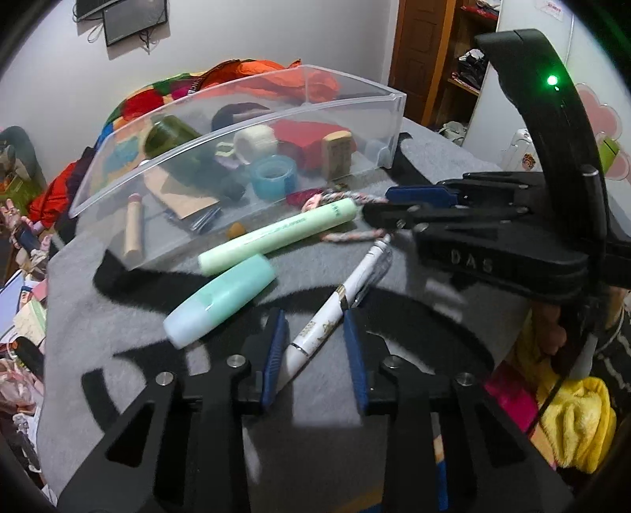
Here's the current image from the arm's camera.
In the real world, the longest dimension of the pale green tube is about 10.6 cm.
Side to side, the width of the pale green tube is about 1.5 cm.
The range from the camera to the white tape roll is 13.4 cm.
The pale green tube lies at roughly 14.3 cm from the camera.
